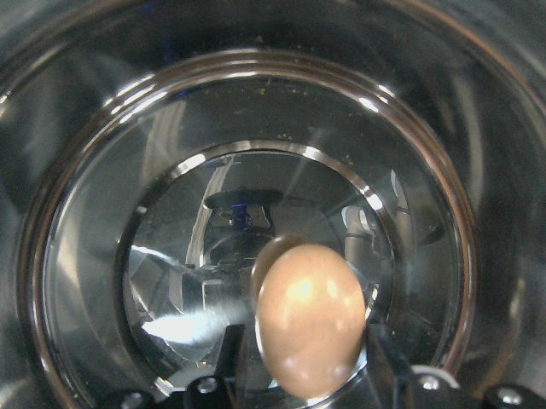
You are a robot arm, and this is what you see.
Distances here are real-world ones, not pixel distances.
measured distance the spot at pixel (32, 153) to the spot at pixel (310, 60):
11.2 cm
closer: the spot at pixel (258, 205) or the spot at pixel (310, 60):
the spot at pixel (310, 60)
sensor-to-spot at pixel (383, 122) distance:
18.0 cm
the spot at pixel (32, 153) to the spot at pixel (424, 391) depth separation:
3.6 cm
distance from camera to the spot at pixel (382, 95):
16.9 cm
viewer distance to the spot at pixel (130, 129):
17.2 cm
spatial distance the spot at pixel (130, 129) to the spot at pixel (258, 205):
7.0 cm
